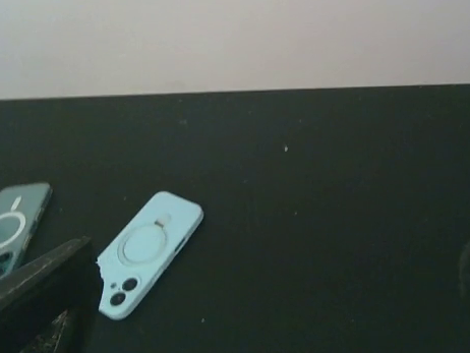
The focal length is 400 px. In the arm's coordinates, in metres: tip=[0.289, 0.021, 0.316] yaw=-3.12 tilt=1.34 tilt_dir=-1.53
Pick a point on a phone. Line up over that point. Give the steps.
Phone: at (142, 250)
Where the gripper would land: below the picture
Offset right in the picture ≈ -0.178 m
Offset up in the picture ≈ 0.199 m
Picture right, in the arm's axes = (cos(yaw), sin(yaw)) = (cos(-3.12), sin(-3.12)) = (-1.000, -0.022)
Picture up, in the arm's axes = (-sin(yaw), cos(yaw)) = (0.022, -1.000)
Move = offset right × picture right + offset up × picture up = -0.178 × (-1.000, -0.022) + 0.199 × (0.022, -1.000) = (0.182, -0.195) m
Goal = tip + move = (0.289, 0.021) + (0.182, -0.195) = (0.471, -0.174) m
Length of the move = √(0.182² + (-0.195)²) = 0.267 m
Lined up to begin with (within 0.02 m)? 0.267 ≥ 0.02, so no
